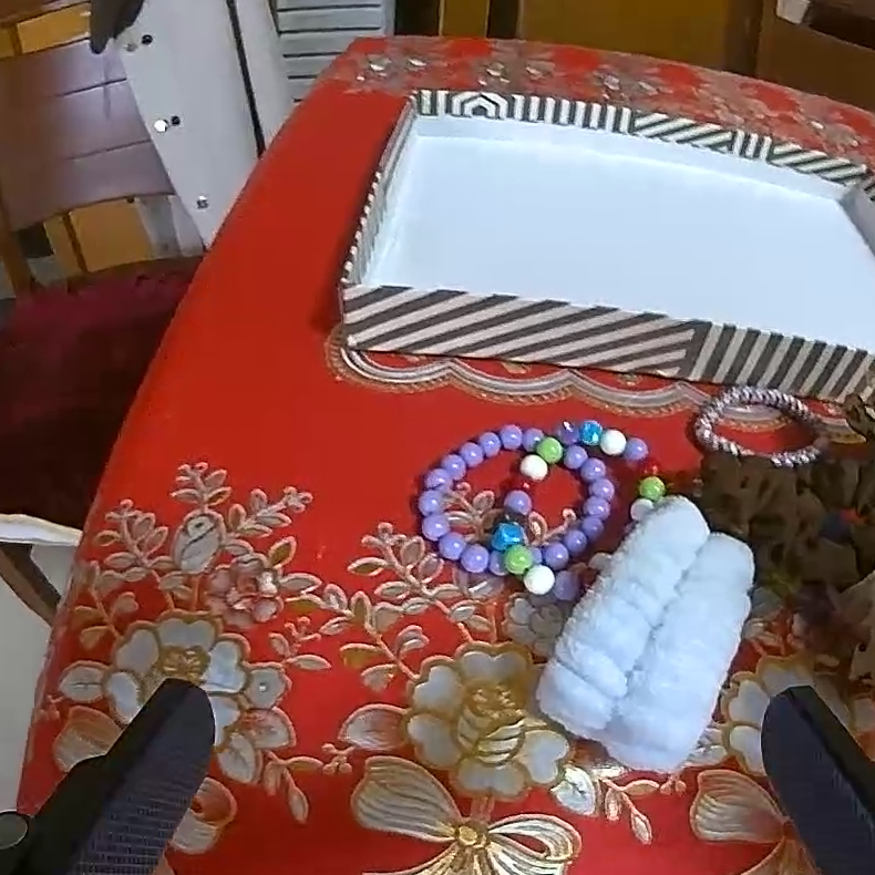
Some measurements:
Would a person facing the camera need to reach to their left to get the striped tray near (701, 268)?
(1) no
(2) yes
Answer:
(2) yes
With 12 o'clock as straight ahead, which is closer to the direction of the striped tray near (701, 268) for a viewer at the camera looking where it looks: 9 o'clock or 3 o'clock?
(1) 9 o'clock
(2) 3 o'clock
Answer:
(2) 3 o'clock
